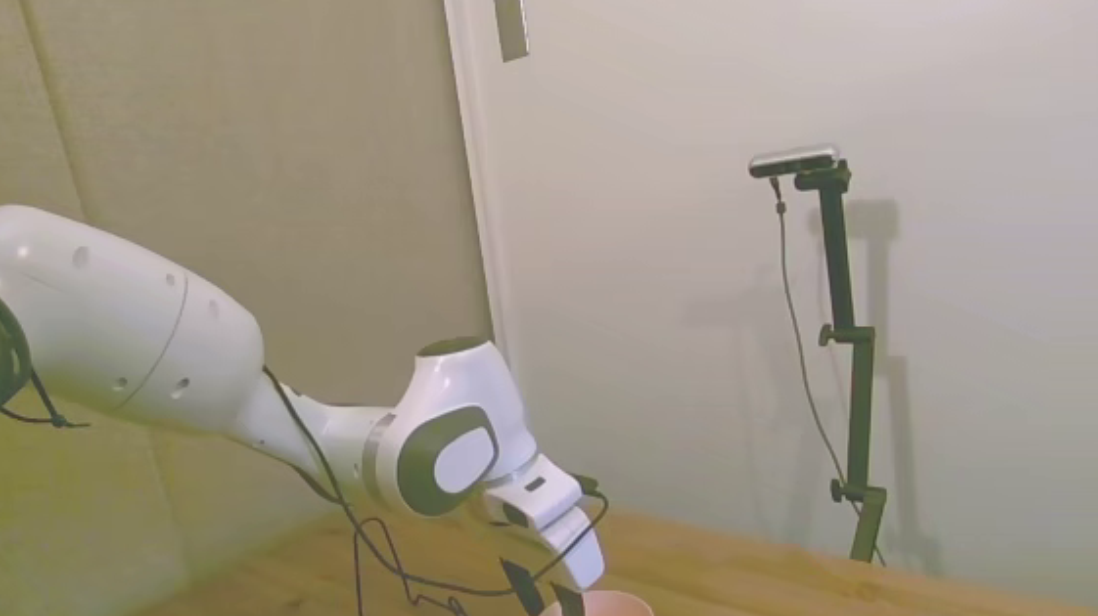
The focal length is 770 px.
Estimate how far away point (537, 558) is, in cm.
76.7
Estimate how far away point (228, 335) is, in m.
0.504
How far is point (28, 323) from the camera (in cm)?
42.4
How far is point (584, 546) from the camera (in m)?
0.725
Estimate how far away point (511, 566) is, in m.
0.844
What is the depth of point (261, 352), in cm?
53.7
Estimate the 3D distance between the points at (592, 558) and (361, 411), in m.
0.258
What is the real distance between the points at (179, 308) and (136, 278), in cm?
3.4
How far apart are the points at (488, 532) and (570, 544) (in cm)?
14.3
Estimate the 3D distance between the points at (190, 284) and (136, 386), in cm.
7.3
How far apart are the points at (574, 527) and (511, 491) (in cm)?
6.8
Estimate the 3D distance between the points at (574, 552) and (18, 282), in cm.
48.2
